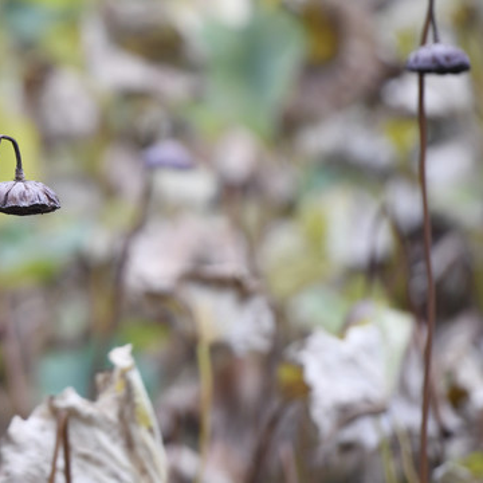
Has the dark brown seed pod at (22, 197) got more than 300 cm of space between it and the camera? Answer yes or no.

no

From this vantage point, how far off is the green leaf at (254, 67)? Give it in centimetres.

approx. 300.7 cm

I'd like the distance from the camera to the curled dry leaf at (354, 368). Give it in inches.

approx. 68.8 in

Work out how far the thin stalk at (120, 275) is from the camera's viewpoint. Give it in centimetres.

approx. 217.0 cm

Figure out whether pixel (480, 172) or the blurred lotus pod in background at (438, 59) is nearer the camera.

the blurred lotus pod in background at (438, 59)

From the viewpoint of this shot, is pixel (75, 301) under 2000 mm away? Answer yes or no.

no

